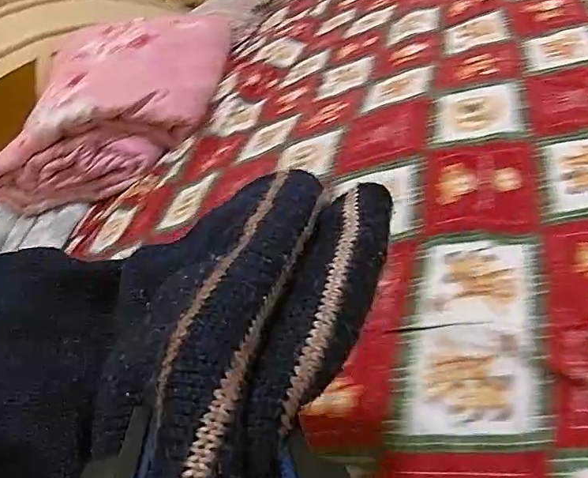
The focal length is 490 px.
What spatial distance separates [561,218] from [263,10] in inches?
46.49

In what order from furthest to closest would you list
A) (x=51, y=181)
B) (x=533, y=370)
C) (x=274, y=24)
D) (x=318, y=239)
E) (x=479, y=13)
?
1. (x=274, y=24)
2. (x=51, y=181)
3. (x=479, y=13)
4. (x=533, y=370)
5. (x=318, y=239)

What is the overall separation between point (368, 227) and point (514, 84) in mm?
365

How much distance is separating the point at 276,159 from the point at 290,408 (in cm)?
48.1

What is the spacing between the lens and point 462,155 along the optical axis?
1.250 ft

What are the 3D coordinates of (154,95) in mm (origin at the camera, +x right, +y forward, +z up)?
(-237, 805, 258)

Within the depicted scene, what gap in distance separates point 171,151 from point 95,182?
6.63 inches

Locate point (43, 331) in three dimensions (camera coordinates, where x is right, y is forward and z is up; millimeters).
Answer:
(-91, 158, -33)

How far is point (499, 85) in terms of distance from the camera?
42.0cm

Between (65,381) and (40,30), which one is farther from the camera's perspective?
(40,30)

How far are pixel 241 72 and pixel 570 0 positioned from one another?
639 mm

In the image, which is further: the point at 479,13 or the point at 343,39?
the point at 343,39

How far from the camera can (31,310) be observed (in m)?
0.168

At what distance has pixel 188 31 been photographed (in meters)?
1.026

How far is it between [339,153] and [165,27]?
29.21 inches

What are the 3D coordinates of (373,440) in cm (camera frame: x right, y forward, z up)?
(4.8, 25.3, -11.0)

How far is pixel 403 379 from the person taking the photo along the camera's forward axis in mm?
272

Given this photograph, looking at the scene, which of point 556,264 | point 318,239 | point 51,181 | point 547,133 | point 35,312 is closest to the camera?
point 318,239

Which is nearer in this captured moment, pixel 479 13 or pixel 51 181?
pixel 479 13

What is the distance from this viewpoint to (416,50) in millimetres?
571

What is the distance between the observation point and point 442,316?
287 millimetres

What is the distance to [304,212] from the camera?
0.472ft

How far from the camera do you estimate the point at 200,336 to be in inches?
4.19
